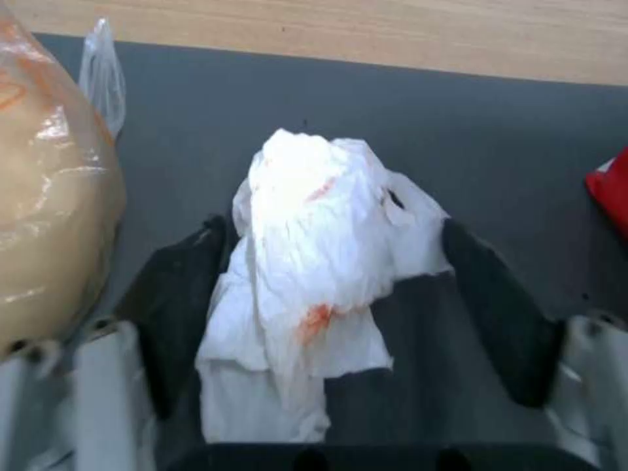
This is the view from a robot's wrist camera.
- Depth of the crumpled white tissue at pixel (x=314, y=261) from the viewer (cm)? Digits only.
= 10.5
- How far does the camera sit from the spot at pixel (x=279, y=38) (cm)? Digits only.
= 22.9
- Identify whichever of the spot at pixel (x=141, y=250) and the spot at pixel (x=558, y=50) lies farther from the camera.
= spot at pixel (x=558, y=50)
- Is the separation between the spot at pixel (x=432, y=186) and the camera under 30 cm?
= Yes
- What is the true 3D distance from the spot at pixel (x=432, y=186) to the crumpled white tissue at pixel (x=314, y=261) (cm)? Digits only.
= 9.1
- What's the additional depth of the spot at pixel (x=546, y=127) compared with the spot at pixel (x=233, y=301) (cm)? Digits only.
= 11.7
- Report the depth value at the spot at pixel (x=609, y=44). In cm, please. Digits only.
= 32.5
